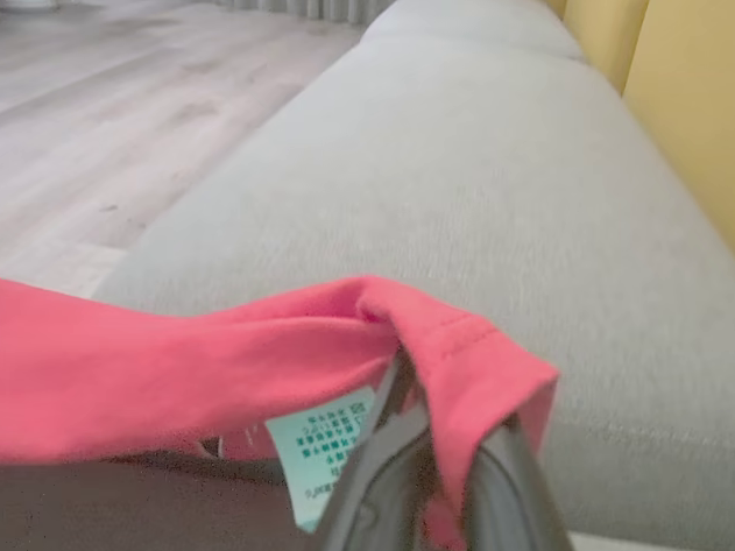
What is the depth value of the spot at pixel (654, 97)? 97.8 cm
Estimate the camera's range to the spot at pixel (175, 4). 333.2 cm
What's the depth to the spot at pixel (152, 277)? 43.0 cm
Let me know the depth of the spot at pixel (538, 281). 41.9 cm
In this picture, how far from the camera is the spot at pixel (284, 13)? 337.8 cm
